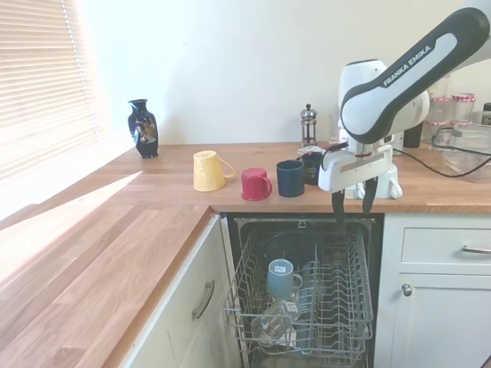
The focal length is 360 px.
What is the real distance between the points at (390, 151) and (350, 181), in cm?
12.8
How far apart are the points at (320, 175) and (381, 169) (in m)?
0.167
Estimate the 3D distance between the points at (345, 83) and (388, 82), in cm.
15.9
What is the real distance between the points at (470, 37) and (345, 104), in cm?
20.4
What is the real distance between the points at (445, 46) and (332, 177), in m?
0.320
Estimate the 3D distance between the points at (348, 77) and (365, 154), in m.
0.165
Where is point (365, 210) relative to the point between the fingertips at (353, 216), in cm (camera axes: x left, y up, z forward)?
-3.4, 1.3, 1.7
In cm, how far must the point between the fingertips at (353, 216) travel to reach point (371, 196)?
6.4
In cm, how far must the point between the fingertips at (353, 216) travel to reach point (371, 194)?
6.8
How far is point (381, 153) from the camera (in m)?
0.804
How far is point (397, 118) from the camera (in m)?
0.595
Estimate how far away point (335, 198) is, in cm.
78.8
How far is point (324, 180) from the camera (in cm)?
73.9
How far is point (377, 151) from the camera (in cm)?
77.8
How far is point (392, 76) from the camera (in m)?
0.545
